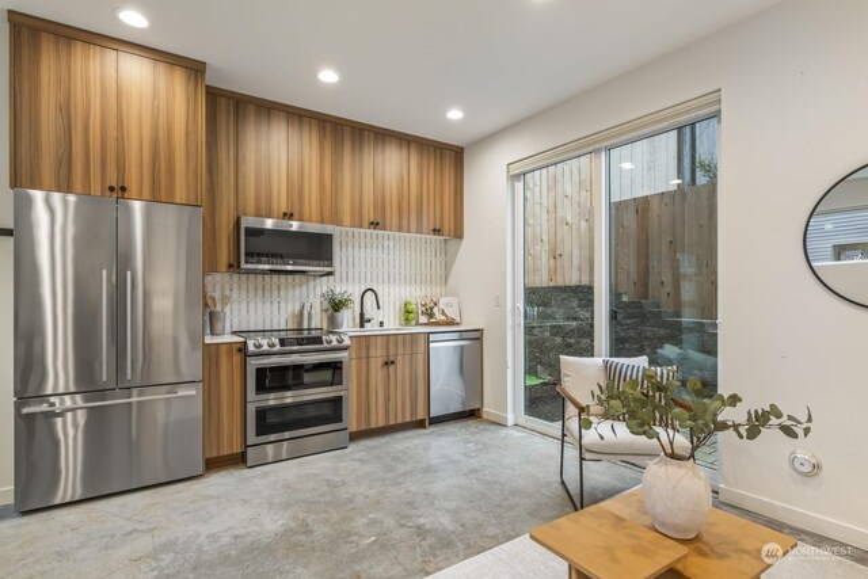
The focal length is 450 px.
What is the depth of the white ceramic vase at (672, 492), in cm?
146.2
